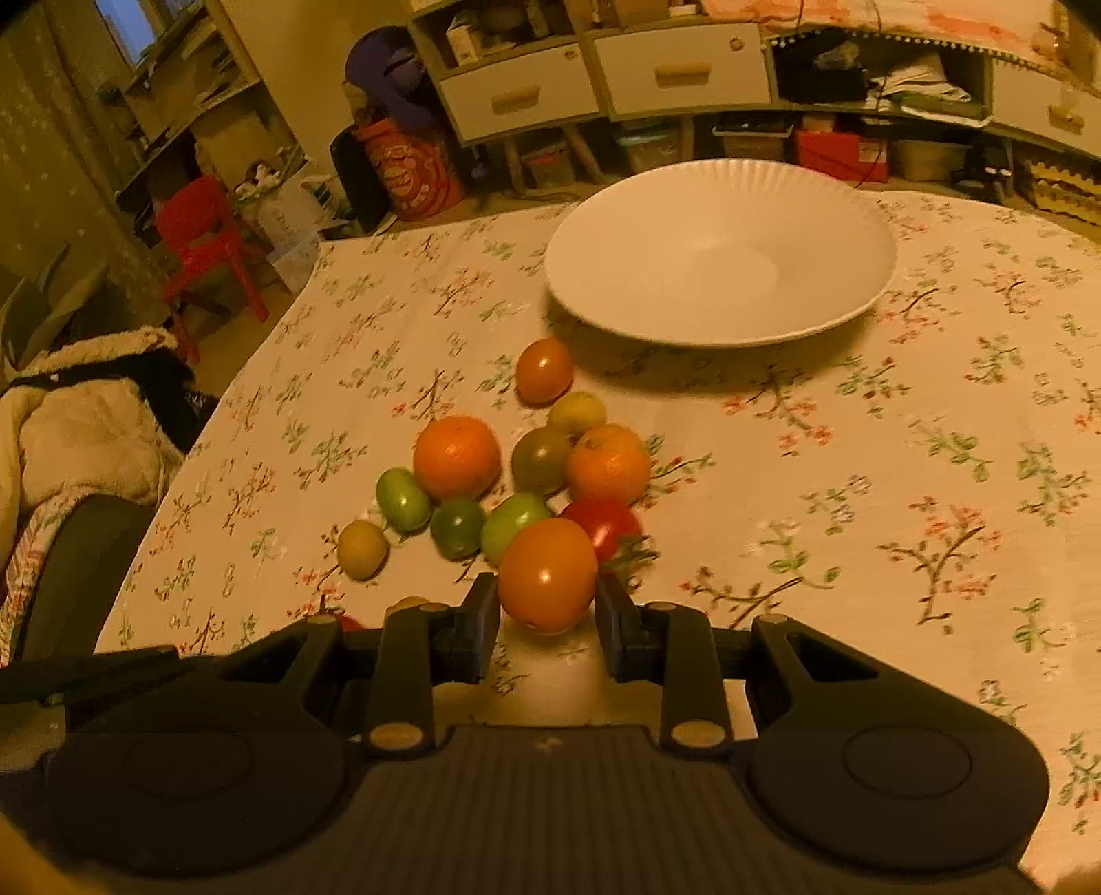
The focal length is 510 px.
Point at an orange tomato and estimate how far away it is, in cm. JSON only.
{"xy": [546, 575], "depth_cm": 13.9}
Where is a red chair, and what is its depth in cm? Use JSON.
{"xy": [203, 240], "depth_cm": 130.1}
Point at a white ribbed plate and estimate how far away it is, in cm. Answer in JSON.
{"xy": [719, 265], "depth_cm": 29.1}
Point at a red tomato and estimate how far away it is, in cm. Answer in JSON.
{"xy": [601, 524], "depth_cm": 18.8}
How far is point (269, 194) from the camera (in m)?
1.265
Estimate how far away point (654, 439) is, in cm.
23.5
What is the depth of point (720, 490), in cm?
20.7
